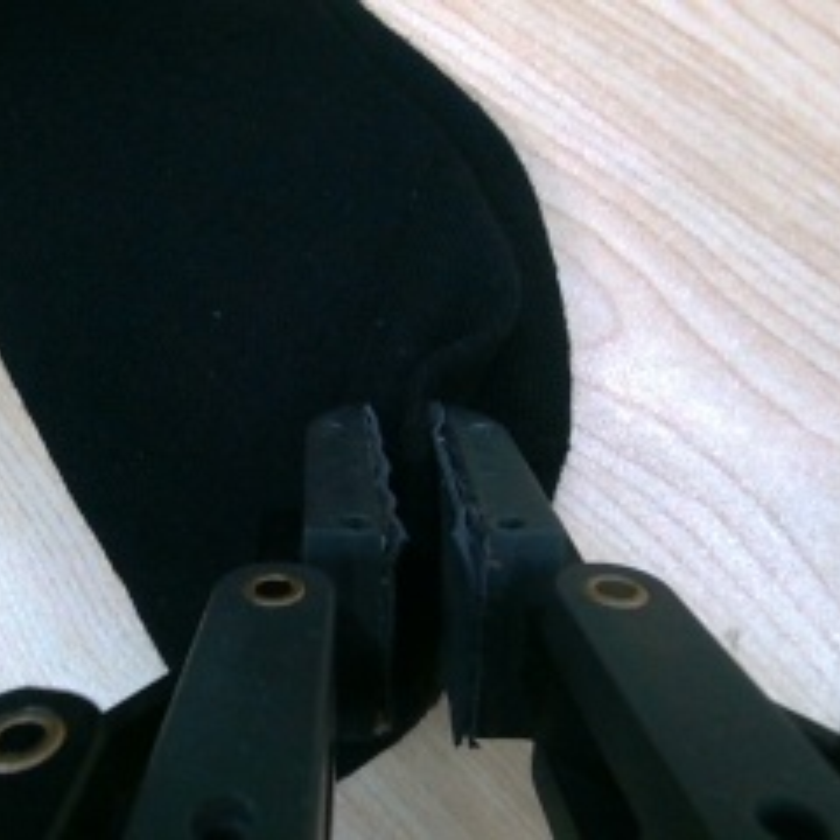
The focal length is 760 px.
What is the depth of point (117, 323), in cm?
12.2
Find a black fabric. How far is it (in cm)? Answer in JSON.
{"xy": [218, 201], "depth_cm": 12.1}
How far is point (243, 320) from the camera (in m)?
0.117
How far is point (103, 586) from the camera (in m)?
0.125
